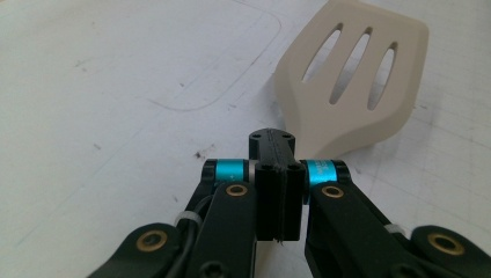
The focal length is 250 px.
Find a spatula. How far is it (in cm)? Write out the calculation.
Location: (335, 124)
Opposite edges: (279, 63), (412, 107)
Size in the image = √((412 − 279)² + (107 − 63)²) = 140 px
Physical size ≈ 7.8 cm
Distance from the camera = focal length × physical size ÷ size in the image = 250 × 7.8 ÷ 140 = 13.9 cm
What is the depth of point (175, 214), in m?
0.119
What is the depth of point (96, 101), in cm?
15.9
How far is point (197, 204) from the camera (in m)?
0.073
